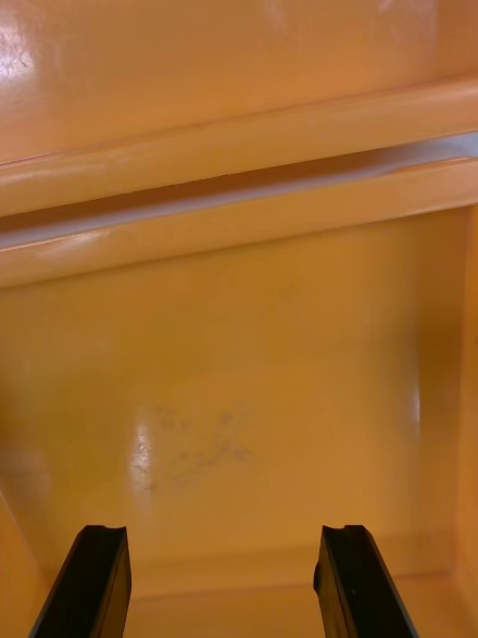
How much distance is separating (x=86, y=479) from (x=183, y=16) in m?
0.263

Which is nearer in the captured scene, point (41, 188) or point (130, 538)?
point (41, 188)

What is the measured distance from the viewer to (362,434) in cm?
26.1

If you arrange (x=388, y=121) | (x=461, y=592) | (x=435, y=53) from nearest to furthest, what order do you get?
(x=388, y=121), (x=435, y=53), (x=461, y=592)

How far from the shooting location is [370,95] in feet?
0.628

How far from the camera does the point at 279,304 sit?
0.229 metres

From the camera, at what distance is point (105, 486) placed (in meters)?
0.277

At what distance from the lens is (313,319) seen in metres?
0.233

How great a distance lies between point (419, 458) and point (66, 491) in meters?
0.230

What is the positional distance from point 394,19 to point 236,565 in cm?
33.5

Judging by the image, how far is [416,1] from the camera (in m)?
0.181

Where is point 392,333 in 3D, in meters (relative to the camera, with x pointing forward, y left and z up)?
(0.236, -0.084, -0.008)

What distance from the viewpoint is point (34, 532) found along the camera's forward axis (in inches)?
11.57

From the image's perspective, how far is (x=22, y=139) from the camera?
0.198m

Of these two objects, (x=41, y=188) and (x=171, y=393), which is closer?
(x=41, y=188)

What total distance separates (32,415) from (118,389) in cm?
5.9

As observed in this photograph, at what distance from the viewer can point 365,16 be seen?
0.182 m

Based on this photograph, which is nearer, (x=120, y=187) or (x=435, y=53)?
(x=120, y=187)

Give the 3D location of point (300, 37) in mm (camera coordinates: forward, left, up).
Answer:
(184, -26, 120)

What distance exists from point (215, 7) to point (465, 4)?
10.3 cm

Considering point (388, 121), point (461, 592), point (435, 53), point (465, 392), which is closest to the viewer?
point (388, 121)

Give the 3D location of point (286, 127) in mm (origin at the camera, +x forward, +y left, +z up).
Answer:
(142, -15, 62)

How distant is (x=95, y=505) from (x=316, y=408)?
165 millimetres
